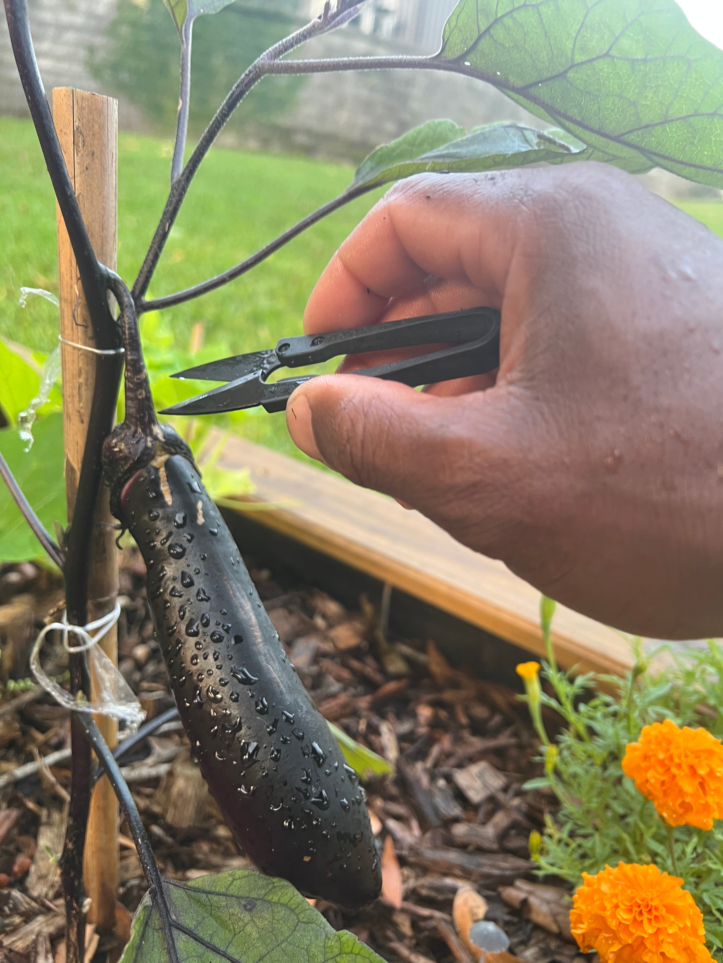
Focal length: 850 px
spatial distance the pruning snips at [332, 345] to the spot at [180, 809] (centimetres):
27.0
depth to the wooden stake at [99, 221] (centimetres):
30.2
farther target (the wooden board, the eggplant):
wooden board
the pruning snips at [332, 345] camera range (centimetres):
31.8
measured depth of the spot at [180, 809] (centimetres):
44.6
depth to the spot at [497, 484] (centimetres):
25.9
